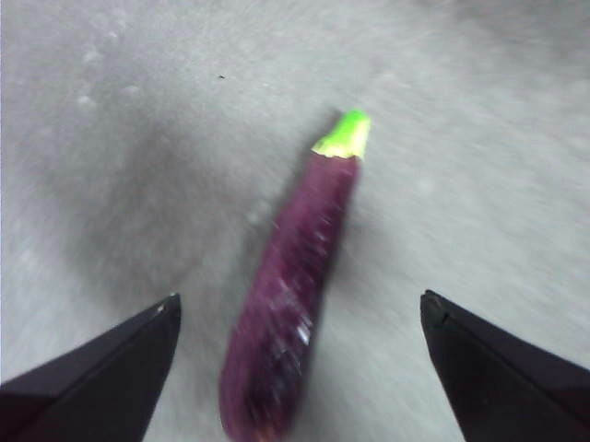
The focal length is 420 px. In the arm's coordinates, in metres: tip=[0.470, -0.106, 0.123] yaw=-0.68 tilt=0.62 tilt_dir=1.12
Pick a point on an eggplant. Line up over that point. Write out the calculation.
Eggplant: pixel (295, 286)
Where the gripper would land: (333, 313)
Gap right in the image ≈ -0.015 m
Gap up in the image ≈ 0.012 m
Image right, in the arm's axes = (cos(yaw), sin(yaw)) = (cos(-0.68), sin(-0.68)) = (0.778, -0.629)
Image up, in the arm's axes = (-sin(yaw), cos(yaw)) = (0.629, 0.778)
Move = gap right × image right + gap up × image up = -0.015 × (0.778, -0.629) + 0.012 × (0.629, 0.778) = (-0.004, 0.019) m
Goal = tip + move = (0.470, -0.106) + (-0.004, 0.019) = (0.466, -0.087) m
Length of the move = √((-0.004)² + 0.019²) = 0.019 m
Lined up before the move (within 0.02 m)? 0.019 < 0.02, so yes
